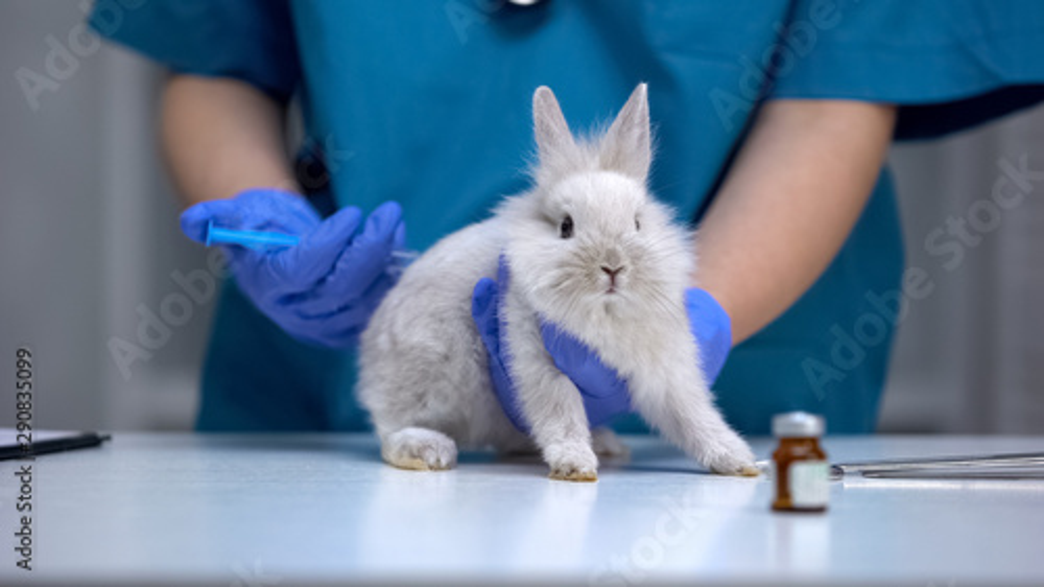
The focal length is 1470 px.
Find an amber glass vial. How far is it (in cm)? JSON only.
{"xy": [800, 464], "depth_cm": 67.9}
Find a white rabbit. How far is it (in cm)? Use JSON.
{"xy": [564, 285], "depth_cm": 79.4}
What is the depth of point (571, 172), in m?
0.851
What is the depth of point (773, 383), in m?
1.092
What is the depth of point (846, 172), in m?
1.031
